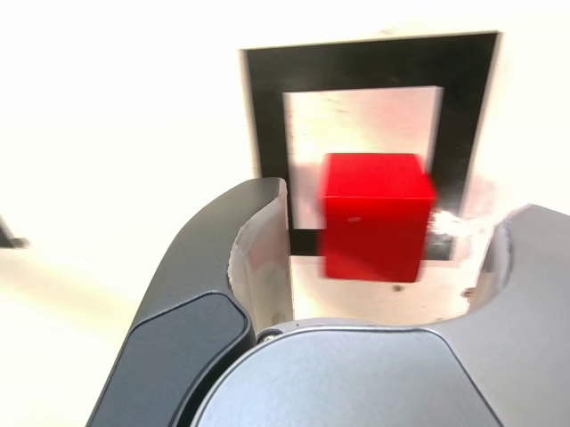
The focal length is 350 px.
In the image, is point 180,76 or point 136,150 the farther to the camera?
point 136,150

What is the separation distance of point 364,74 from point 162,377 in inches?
5.08

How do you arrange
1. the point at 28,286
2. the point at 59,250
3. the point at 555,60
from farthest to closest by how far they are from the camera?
the point at 28,286 > the point at 59,250 > the point at 555,60

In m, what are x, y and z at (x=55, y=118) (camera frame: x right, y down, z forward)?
(-0.114, -0.048, 0.173)

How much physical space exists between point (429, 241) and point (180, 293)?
14.1 centimetres

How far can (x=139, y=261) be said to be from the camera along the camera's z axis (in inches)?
8.60

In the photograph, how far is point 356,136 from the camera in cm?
15.5

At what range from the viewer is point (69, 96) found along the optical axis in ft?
0.544

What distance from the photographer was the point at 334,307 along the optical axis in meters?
0.214

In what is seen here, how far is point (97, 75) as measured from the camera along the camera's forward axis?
158 mm

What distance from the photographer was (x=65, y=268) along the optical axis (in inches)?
9.18

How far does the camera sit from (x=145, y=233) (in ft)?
0.671

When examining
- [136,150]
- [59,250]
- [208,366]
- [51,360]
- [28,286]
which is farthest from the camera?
[51,360]

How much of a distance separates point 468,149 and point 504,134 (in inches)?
0.58

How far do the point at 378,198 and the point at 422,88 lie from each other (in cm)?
5.2

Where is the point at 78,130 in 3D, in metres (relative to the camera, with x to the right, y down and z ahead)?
(-0.103, -0.042, 0.175)

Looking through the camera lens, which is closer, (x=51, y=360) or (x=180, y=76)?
(x=180, y=76)

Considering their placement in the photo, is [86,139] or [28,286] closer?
[86,139]

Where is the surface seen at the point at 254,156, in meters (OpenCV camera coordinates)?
(-0.014, -0.028, 0.167)

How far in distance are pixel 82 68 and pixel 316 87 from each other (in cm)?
10.7

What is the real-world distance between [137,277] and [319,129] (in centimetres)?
15.4

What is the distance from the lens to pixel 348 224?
0.134m

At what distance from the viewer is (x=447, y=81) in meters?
0.137
